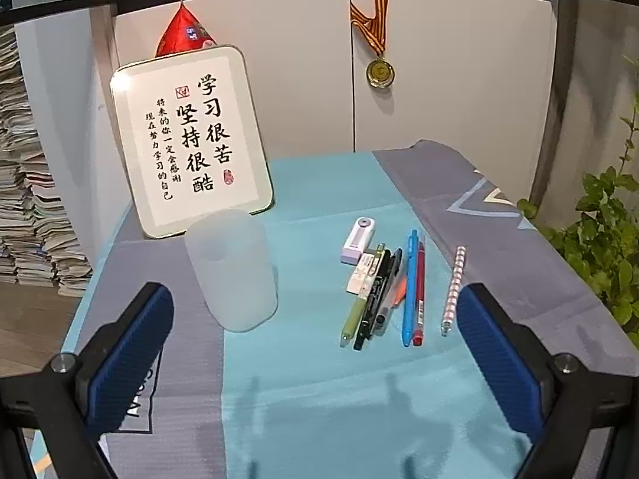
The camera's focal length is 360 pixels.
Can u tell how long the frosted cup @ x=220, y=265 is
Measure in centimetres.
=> 11 centimetres
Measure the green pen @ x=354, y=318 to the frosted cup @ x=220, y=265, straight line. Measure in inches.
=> 5 inches
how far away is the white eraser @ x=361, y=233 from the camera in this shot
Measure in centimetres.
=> 43 centimetres
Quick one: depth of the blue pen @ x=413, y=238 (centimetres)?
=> 39 centimetres
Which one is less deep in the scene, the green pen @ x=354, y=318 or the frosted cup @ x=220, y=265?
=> the frosted cup
